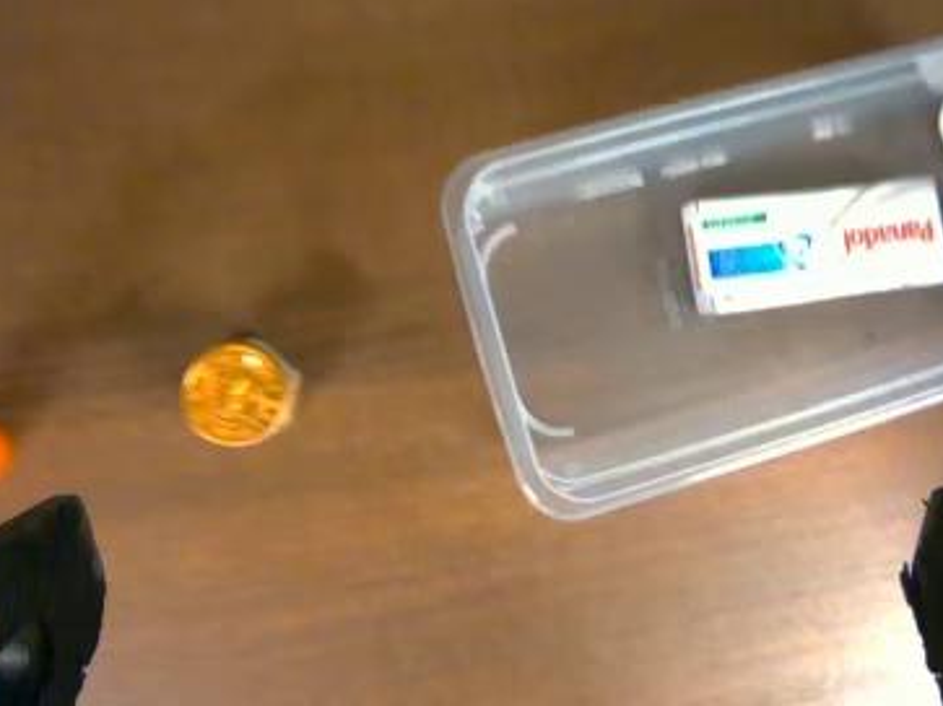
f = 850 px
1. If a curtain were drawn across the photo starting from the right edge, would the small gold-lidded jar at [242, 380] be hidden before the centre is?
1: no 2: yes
1
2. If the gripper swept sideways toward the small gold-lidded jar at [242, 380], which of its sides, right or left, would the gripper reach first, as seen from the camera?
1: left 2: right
2
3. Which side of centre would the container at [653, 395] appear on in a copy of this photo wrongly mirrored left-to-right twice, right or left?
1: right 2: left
1
